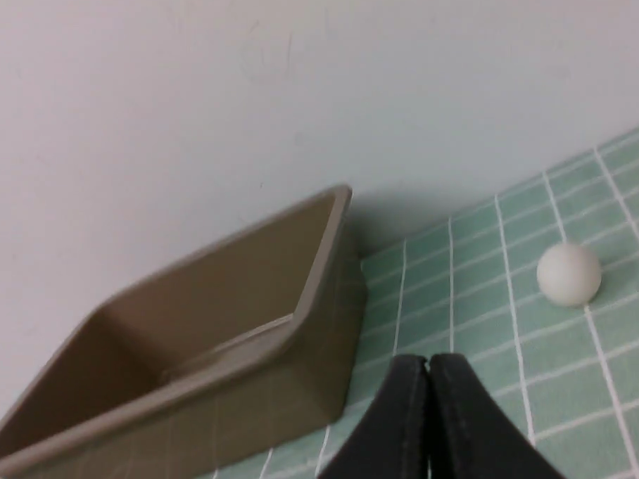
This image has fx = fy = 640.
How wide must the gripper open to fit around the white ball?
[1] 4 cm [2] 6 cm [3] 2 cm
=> [1]
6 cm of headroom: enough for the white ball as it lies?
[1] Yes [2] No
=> [1]
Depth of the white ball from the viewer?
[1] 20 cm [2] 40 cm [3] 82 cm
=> [2]
